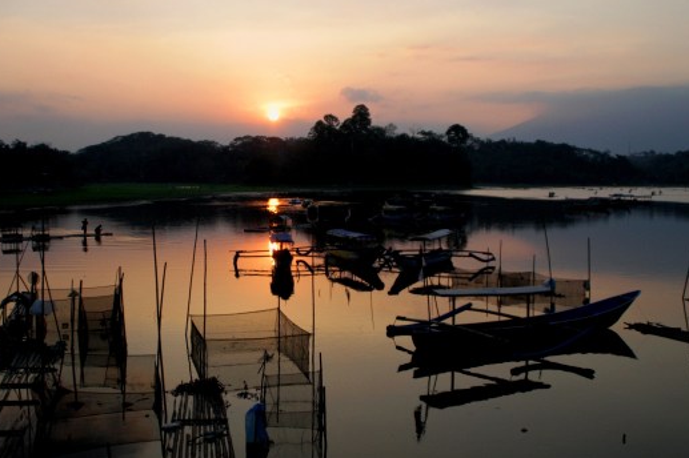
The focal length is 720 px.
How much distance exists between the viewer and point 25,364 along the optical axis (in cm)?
1452

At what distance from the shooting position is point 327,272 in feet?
110

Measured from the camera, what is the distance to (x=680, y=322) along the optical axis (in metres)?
23.3

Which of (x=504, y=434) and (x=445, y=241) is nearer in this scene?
(x=504, y=434)

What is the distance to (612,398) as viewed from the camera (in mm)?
16106

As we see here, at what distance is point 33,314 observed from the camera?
1635 centimetres

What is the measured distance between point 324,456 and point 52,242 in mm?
35972

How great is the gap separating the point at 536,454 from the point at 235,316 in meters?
7.90

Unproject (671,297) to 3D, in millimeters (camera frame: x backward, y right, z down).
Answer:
(-27875, 12198, 2577)

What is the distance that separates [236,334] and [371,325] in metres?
6.69

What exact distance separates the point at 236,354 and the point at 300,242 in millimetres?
31261

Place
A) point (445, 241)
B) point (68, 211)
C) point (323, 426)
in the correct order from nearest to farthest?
1. point (323, 426)
2. point (445, 241)
3. point (68, 211)

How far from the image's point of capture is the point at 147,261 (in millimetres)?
35210

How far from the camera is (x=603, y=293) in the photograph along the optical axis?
2840 centimetres

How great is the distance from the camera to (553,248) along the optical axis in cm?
4481

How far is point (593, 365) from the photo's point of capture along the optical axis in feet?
61.3

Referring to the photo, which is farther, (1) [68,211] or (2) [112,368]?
(1) [68,211]

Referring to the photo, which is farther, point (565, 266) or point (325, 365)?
point (565, 266)

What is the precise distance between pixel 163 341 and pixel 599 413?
1108cm

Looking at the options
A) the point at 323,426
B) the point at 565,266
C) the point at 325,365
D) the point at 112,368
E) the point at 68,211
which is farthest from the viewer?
the point at 68,211

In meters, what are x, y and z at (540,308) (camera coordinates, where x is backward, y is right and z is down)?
(-23.81, 6.32, 2.57)

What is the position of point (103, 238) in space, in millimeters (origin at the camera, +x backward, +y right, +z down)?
(-45634, -15567, 652)

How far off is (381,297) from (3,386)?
16.8 metres
